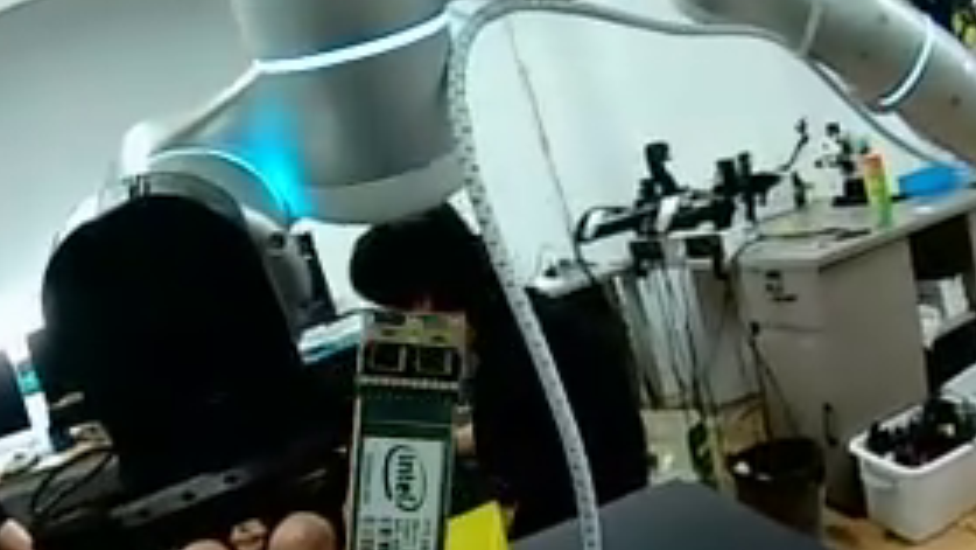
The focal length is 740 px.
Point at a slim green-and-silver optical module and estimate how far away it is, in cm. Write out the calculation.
Location: (400, 502)
Edge pixels: (352, 501), (446, 508)
Span in pixels = sqrt((446 - 352)^2 + (508 - 501)^2) = 94 px
Actual span ≈ 1.3 cm
Distance = focal length * actual span / span in pixels = 740 * 1.3 / 94 = 10.2 cm
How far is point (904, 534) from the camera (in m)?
1.494
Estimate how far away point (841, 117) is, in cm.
282.0
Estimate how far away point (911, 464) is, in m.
1.480
